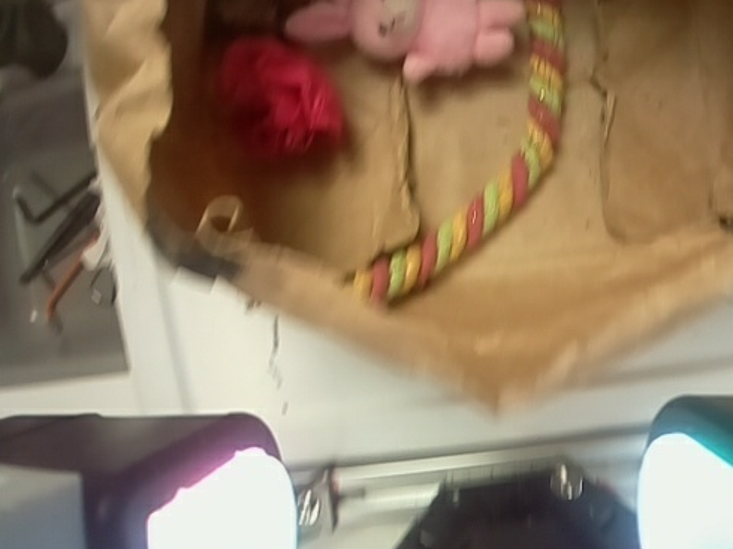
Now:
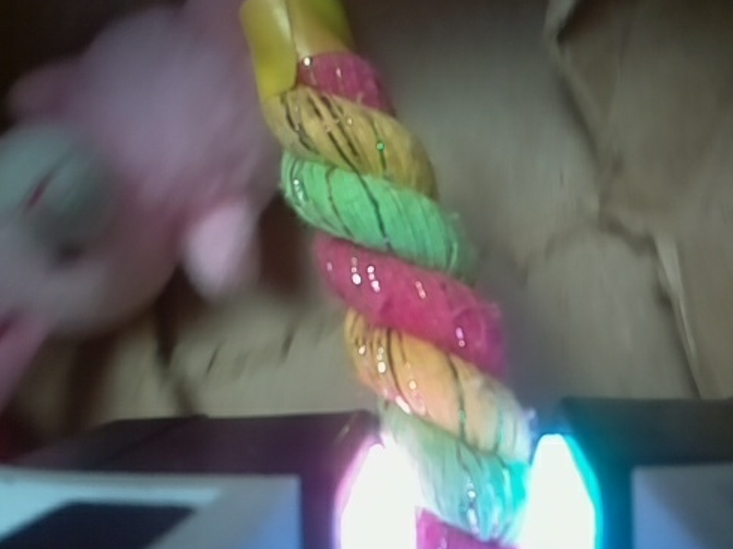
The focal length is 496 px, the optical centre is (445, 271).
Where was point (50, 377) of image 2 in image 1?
[339, 71]
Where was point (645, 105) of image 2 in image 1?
[624, 37]
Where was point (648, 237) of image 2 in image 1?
[605, 91]
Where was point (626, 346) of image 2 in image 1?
[582, 132]
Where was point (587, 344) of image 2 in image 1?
[567, 127]
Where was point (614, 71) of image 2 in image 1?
[617, 18]
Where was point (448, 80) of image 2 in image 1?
out of view
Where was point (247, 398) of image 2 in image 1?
[426, 104]
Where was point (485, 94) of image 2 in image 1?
[562, 11]
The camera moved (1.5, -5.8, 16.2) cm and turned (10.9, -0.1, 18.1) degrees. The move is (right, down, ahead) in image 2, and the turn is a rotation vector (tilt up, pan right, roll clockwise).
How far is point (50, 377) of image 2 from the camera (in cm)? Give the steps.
Match in image 1: (339, 71)
Lens distortion: too large to triangulate
Estimated depth ≈ 10.9 cm
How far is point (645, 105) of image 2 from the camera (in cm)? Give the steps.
Match in image 1: (624, 37)
Lens distortion: small
With the camera's turn undone = (624, 37) rotated by (-10.9, 0.1, -18.1) degrees = (550, 103)
Shift in x = 550 - 645 = -95 px
Pixels from centre = 550 - 445 = 105 px
Depth = (focal length · move right - pixels from centre · move ahead) / shift = (496 · 1.5 - 105 · 16.2) / (-95) = (744 - 1701) / (-95) = -957 / (-95) = 10.1 cm
